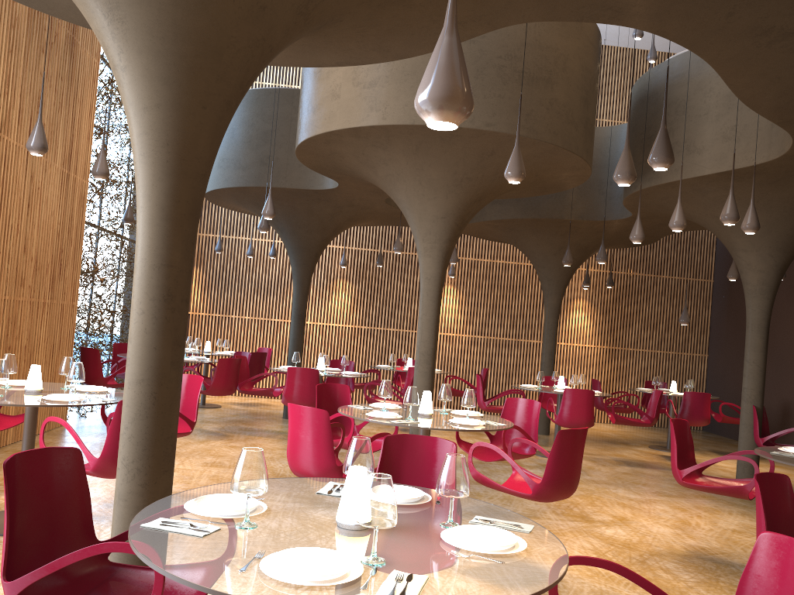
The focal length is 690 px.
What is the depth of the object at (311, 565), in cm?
220.0
